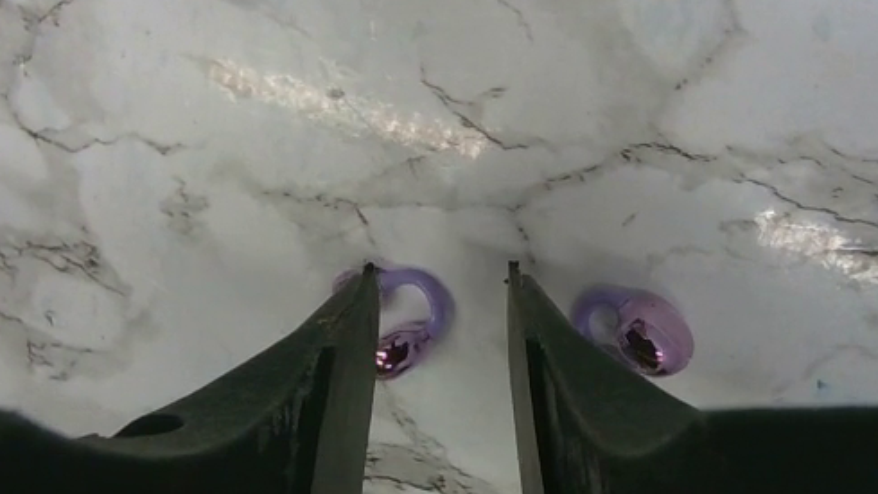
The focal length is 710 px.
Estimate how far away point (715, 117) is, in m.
0.150
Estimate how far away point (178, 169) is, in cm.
19.2
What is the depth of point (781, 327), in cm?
16.1
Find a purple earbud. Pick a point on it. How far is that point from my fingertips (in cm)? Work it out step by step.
Where the fingertips would meet: at (441, 293), depth ≈ 14.9 cm
Purple earbud: at (650, 331), depth ≈ 15.6 cm
Forward = object depth − fingertip depth = 15.6 − 14.9 = 0.7 cm
Right of the fingertips ≈ 4.6 cm
Down from the fingertips ≈ 1.0 cm
Distance = √(forward² + right² + down²) = √(0.7² + 4.6² + 1.0²) = 4.8 cm
